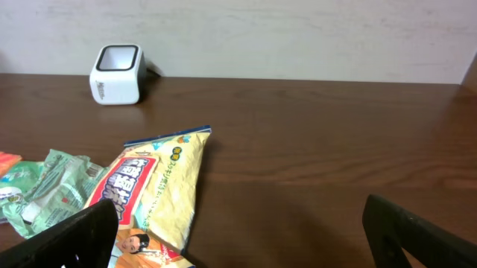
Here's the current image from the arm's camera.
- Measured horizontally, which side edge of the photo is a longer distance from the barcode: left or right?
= right
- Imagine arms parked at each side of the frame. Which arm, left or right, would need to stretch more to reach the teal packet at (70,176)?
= right
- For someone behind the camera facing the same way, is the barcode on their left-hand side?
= yes
